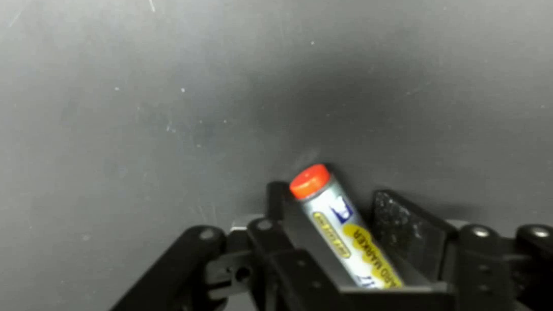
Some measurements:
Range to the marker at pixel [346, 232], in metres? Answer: about 0.152 m
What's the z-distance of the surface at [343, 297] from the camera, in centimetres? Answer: about 8.3 cm
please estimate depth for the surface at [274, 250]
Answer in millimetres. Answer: about 108 mm
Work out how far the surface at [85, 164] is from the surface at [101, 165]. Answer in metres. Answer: about 0.008 m
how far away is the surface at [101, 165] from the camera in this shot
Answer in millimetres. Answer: about 171 mm
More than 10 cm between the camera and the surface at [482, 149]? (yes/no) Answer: yes
